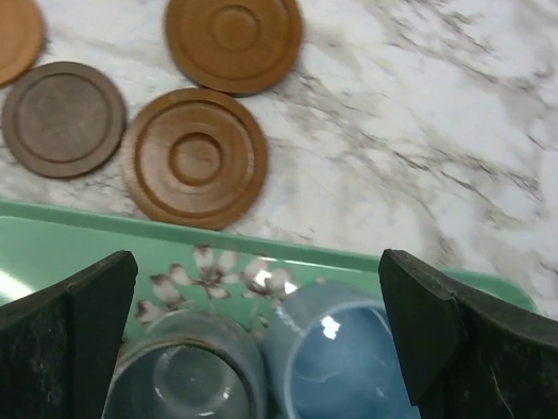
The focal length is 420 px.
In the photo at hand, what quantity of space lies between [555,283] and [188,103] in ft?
1.068

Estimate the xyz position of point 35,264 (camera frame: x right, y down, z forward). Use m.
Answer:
(-0.176, 0.040, 0.299)

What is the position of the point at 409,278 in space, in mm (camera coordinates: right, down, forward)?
(37, 19, 118)

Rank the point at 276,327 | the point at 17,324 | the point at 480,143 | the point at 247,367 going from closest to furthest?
the point at 17,324 < the point at 247,367 < the point at 276,327 < the point at 480,143

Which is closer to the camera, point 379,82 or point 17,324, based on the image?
point 17,324

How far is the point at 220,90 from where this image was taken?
321 millimetres

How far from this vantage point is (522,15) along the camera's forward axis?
0.367 m

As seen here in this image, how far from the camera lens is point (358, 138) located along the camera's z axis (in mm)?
336

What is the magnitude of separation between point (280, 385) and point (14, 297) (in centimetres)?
20.4

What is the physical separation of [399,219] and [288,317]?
125 mm

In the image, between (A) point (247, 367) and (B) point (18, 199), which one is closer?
(A) point (247, 367)

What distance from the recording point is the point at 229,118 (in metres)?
0.317

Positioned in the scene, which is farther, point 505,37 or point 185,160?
point 505,37

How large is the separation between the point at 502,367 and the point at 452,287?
3.2cm

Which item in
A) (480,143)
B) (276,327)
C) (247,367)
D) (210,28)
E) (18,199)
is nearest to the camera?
(247,367)

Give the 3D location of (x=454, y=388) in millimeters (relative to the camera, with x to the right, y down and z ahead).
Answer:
(38, 39, 91)

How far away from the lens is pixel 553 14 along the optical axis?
37.1cm

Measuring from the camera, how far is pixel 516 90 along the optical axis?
35.7 cm

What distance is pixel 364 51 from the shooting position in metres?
0.346

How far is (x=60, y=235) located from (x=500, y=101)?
0.369 meters

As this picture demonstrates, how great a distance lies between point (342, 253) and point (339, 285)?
0.99 inches

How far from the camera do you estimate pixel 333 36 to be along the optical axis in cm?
34.4

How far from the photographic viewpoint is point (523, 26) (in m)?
0.366
